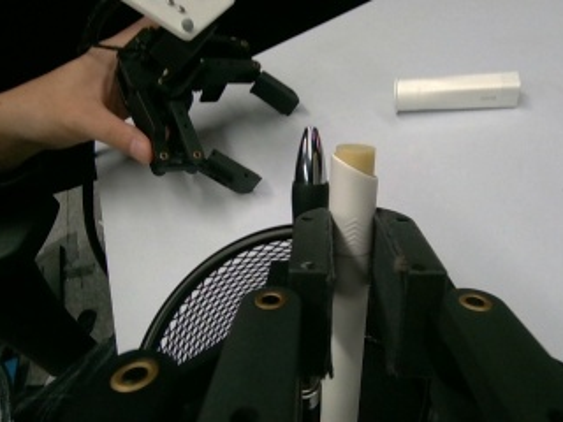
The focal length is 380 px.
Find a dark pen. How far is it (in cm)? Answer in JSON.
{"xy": [312, 181], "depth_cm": 9.8}
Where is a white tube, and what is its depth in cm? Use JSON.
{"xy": [352, 181], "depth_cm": 9.4}
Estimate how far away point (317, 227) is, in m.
0.091
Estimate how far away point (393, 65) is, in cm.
34.5
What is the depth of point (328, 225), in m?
0.092
